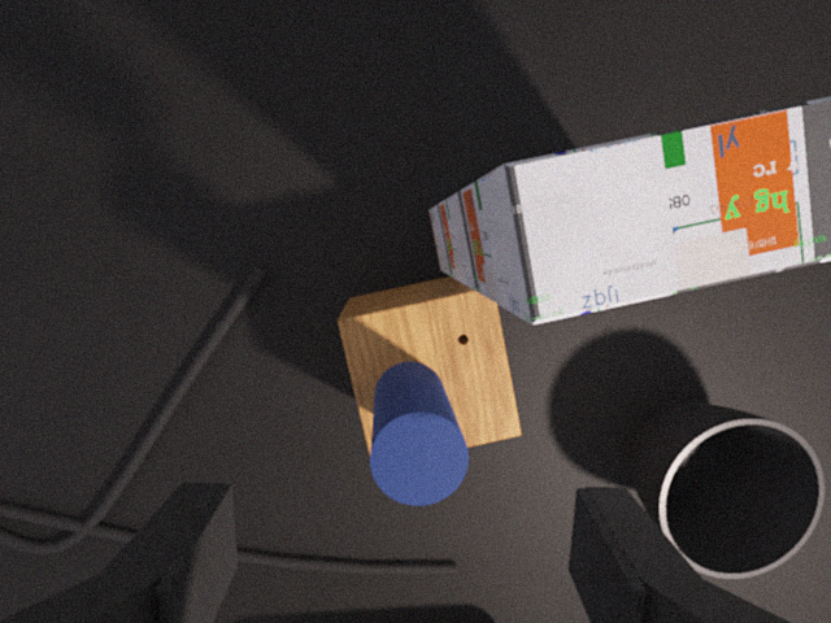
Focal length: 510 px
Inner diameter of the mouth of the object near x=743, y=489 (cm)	7 cm
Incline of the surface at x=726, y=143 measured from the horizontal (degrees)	0 degrees
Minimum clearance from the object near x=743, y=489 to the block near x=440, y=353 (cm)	7 cm
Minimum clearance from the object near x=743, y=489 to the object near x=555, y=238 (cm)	9 cm
